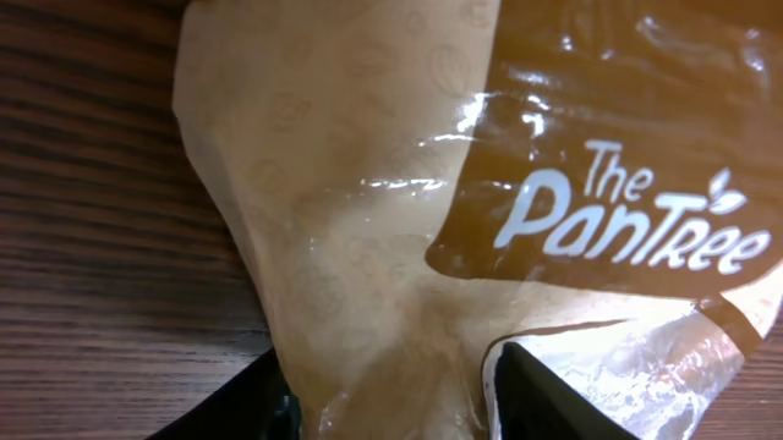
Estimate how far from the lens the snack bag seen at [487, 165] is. 8 cm
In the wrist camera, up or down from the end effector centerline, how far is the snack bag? up 5 cm
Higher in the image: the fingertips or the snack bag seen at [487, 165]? the snack bag seen at [487, 165]
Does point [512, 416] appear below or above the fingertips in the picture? below
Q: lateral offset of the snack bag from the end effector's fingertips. right 2 cm
